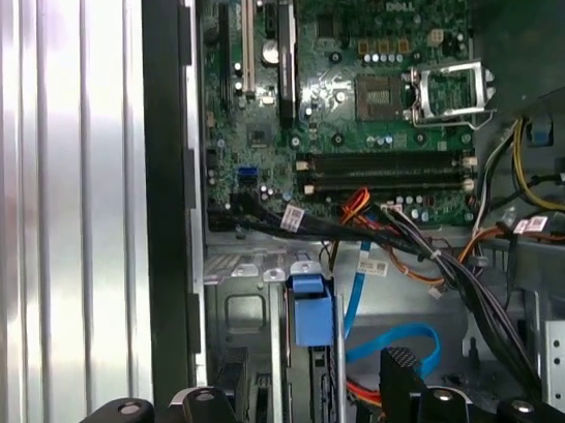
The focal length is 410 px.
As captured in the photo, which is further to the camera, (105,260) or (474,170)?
(105,260)

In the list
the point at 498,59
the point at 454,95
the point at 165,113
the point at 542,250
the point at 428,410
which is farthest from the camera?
the point at 454,95

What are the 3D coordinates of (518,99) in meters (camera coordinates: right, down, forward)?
(0.184, -0.087, 0.313)

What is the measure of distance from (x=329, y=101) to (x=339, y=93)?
12 millimetres

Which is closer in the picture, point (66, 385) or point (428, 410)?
point (428, 410)

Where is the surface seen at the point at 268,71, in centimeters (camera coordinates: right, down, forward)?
(-1.2, -12.6, 36.7)

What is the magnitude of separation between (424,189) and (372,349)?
15.7 centimetres

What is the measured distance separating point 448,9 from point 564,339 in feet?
0.969

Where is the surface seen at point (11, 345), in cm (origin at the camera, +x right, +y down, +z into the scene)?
(-25.3, 12.6, 38.6)

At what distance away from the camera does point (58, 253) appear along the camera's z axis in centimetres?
38.6

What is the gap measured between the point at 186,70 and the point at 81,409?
339 mm

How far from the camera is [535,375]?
25.7cm

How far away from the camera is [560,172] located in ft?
1.256

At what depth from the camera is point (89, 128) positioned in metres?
0.386

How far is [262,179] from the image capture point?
0.369 m

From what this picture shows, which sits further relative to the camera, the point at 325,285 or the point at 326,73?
the point at 326,73

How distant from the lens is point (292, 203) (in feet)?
1.214

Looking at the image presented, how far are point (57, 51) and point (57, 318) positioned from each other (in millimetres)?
251

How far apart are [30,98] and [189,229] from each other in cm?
27.6

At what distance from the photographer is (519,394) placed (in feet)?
1.040

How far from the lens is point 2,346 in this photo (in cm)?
38.6

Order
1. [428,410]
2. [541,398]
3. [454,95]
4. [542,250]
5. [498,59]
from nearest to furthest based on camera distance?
[428,410] → [541,398] → [542,250] → [498,59] → [454,95]

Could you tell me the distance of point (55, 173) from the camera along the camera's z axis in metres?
0.386
